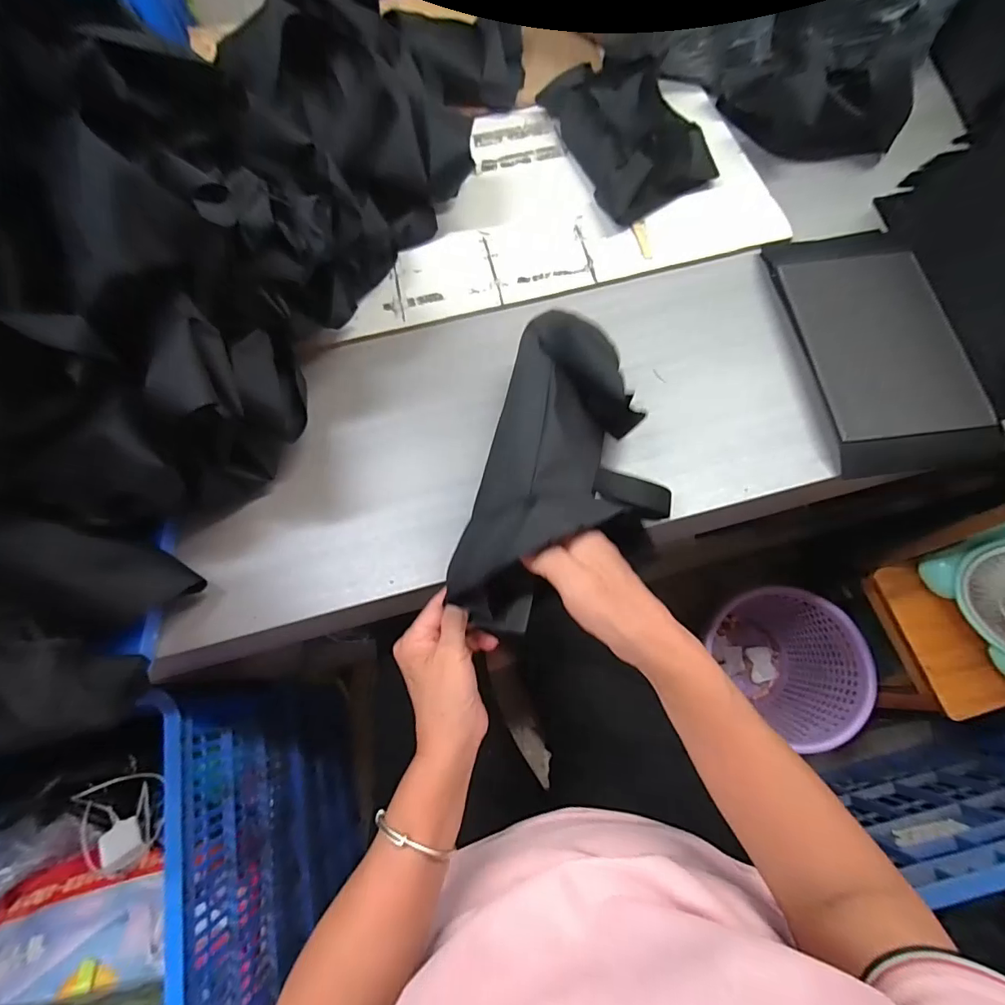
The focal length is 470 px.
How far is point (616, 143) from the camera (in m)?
0.559
